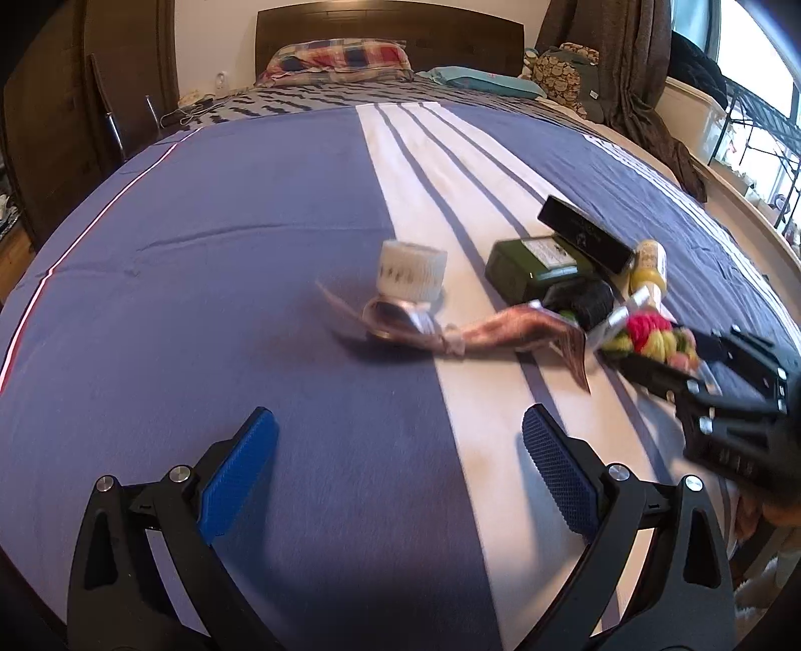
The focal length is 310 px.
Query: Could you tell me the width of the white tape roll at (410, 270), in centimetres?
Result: Just about 3.2cm.
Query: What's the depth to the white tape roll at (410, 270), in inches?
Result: 5.8in from the camera.
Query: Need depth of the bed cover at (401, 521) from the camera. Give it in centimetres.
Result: About 9.6cm.
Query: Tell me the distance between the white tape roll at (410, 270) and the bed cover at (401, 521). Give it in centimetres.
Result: ~11.0cm
